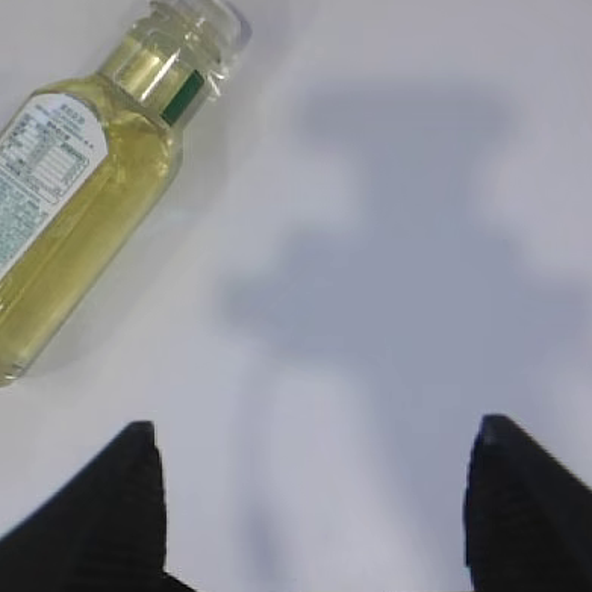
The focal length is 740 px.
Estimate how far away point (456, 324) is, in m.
0.344
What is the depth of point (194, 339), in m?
0.358
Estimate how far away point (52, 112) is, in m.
0.316
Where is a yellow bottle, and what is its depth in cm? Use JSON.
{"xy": [84, 159], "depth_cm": 31.2}
